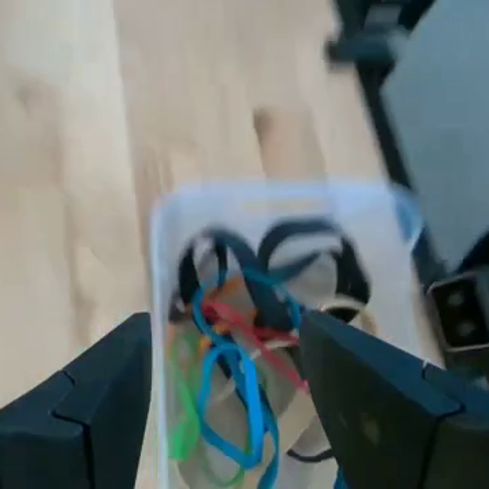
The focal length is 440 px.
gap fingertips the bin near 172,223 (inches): 7.3
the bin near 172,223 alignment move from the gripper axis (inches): left 0.7 / down 1.2
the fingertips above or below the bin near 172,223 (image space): below
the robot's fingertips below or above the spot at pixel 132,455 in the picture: above
